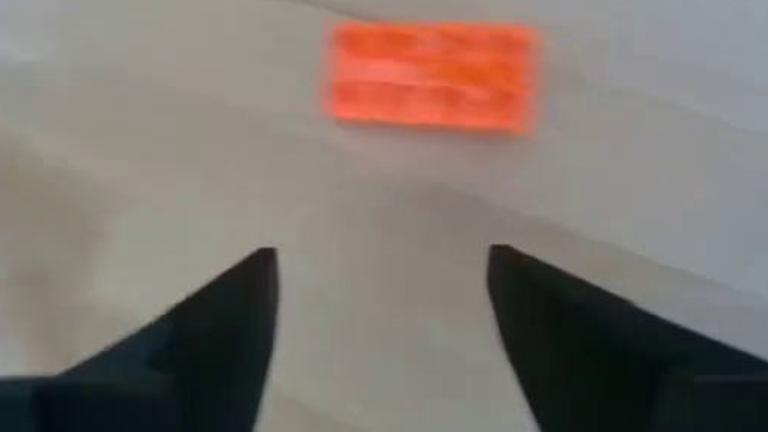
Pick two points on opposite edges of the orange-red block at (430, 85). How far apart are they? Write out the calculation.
Real size ≈ 3.3 cm
Edge pixels: (428, 126), (435, 22)
Size in pixels = √((435 − 428)² + (126 − 22)²) = 104 px
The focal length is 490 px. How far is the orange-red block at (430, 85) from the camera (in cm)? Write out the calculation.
Depth = focal length × real size ÷ size in pixels = 490 × 3.3 ÷ 104 = 15.5 cm
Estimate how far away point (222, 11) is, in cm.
18.3
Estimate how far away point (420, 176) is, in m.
0.163
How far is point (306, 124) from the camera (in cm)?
17.4
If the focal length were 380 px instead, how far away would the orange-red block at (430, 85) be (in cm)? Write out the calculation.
Depth = focal length × real size ÷ size in pixels = 380 × 3.3 ÷ 104 = 12.1 cm
